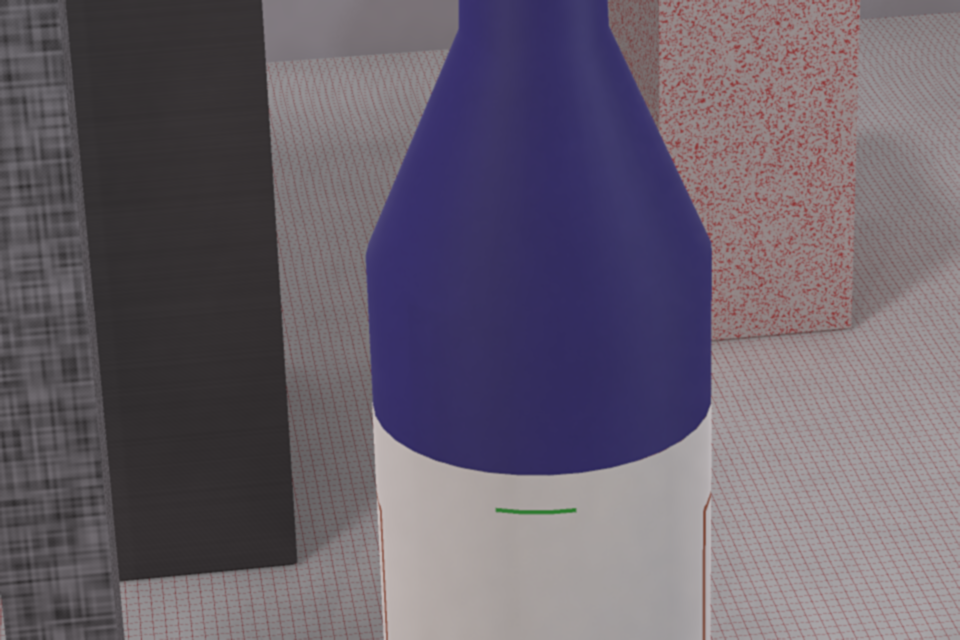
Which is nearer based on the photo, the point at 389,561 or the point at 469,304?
the point at 469,304

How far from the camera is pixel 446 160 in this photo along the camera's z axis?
61.2cm

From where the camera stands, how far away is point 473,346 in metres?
0.61

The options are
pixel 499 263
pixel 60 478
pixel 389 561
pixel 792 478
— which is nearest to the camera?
pixel 499 263

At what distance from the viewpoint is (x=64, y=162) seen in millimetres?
1699

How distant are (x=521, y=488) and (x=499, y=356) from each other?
0.03 m

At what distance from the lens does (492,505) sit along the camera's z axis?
0.62 m

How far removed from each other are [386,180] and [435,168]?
271.4 centimetres

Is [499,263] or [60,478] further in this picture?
[60,478]

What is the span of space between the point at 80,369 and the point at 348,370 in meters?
1.13

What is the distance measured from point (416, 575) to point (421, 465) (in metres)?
0.03

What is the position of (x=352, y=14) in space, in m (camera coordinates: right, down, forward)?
(-0.161, -0.386, 3.683)

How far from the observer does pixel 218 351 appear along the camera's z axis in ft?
7.97

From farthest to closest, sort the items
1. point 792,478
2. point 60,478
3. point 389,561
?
point 792,478 → point 60,478 → point 389,561

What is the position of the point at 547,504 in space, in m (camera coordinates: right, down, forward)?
(0.014, 0.039, 0.623)

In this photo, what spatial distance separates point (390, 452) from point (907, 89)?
296.6 centimetres

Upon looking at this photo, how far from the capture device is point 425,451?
629 mm

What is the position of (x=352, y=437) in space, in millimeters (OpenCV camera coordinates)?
(-120, 111, 2745)

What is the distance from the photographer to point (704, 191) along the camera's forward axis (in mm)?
2838

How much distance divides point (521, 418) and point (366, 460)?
2093mm

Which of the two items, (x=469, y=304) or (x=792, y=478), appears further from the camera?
(x=792, y=478)

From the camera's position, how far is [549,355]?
0.61 metres

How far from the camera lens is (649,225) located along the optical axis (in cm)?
61.4
